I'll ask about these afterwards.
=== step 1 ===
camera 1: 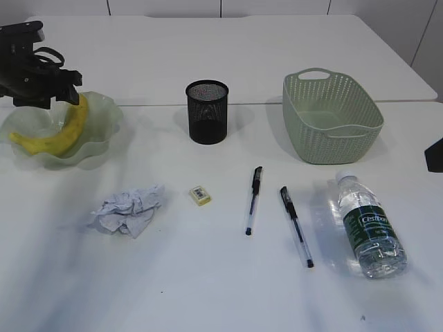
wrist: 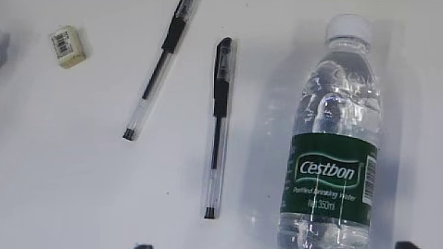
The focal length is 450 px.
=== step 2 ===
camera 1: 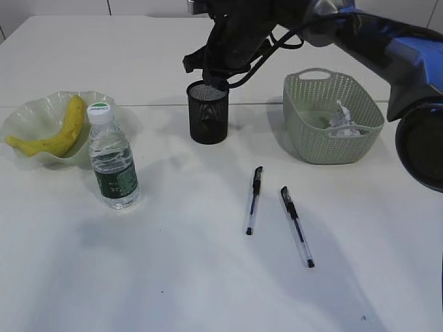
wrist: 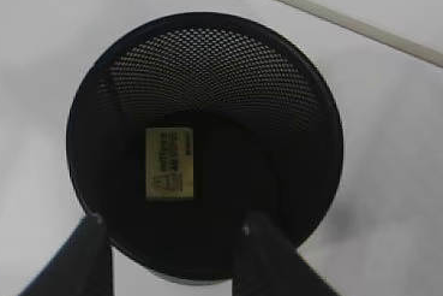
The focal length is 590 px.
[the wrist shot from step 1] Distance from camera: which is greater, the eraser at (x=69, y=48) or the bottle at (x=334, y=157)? The eraser
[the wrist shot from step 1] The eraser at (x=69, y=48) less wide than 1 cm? No
